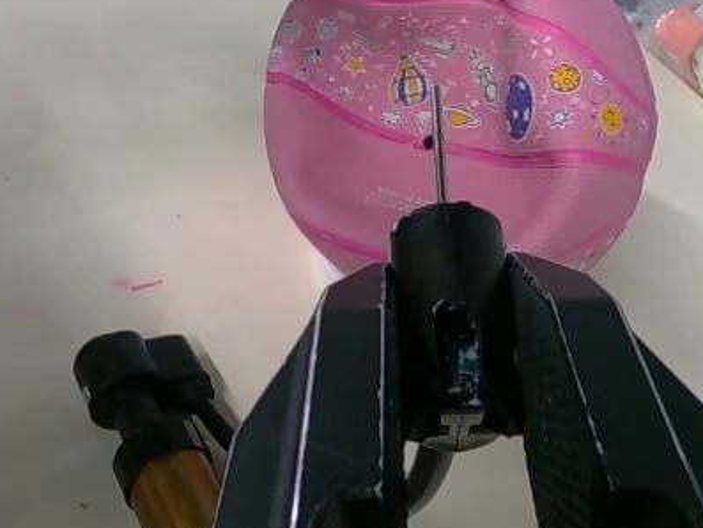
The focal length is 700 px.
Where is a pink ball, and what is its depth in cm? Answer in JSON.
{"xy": [473, 11], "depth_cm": 28.1}
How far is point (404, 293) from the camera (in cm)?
9.3
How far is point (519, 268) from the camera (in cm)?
9.3
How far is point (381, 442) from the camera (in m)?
0.063
